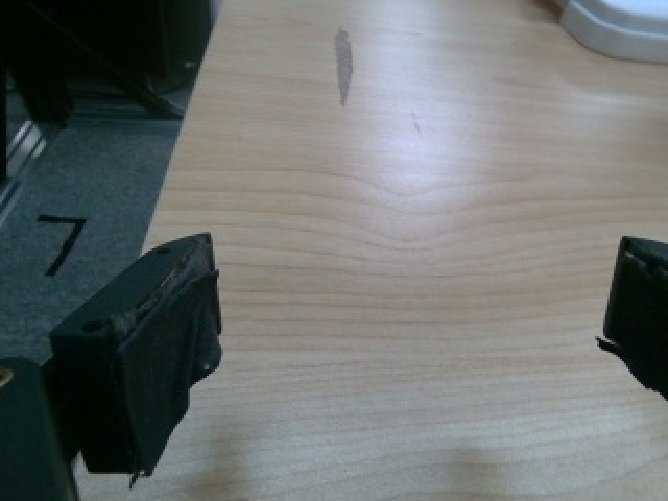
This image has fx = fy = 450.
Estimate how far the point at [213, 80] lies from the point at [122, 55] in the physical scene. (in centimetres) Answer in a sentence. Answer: In the real scene, the point at [122, 55] and the point at [213, 80] are separated by 121.6 centimetres, point to point.
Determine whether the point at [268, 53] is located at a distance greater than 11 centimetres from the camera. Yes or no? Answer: yes
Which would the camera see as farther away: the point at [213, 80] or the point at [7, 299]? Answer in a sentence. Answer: In this photo, of the point at [213, 80] and the point at [7, 299], the more distant one is the point at [7, 299].
